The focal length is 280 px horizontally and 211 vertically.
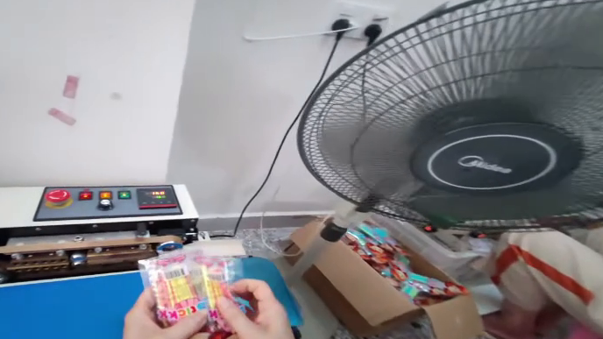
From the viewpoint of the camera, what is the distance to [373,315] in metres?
0.825

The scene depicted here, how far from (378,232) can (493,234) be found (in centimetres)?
38.1

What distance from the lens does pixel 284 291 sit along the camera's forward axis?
0.509m

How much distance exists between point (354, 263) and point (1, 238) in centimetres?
80.3

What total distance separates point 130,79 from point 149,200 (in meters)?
0.292

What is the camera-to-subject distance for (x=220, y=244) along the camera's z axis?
0.520 m

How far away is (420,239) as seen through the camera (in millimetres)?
1208

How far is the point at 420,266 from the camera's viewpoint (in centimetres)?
110.4

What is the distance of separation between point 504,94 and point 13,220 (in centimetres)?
71.7

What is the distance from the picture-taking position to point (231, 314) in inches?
12.27

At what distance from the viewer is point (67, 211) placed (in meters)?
0.366

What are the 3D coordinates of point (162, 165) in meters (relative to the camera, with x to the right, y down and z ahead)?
(-0.295, -0.013, 0.552)

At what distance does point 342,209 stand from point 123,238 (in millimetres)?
495

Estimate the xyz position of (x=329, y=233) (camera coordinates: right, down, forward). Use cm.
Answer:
(5.9, 21.8, 79.0)

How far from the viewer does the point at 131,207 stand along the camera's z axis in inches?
17.02

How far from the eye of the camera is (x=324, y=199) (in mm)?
1190

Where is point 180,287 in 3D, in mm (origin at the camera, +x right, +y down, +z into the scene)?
(-138, 190, 304)

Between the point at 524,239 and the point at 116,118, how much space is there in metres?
1.211
